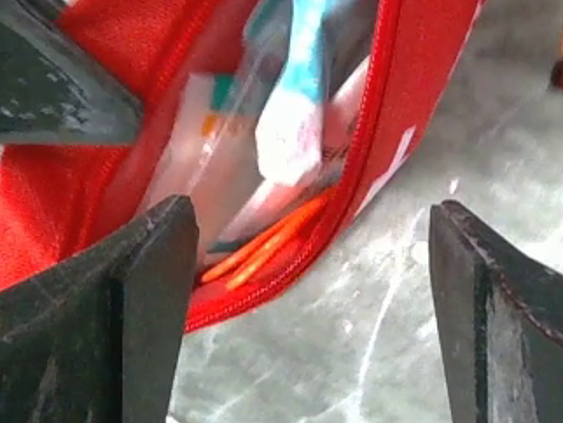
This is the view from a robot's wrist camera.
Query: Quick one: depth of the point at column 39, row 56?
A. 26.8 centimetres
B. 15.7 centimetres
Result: B
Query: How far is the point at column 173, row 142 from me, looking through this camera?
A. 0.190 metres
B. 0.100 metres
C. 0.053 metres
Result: A
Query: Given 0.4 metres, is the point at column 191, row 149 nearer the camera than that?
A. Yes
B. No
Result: A
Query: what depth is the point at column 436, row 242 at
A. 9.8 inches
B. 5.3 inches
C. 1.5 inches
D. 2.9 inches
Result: B
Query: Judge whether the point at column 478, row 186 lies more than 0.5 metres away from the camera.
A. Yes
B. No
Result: B
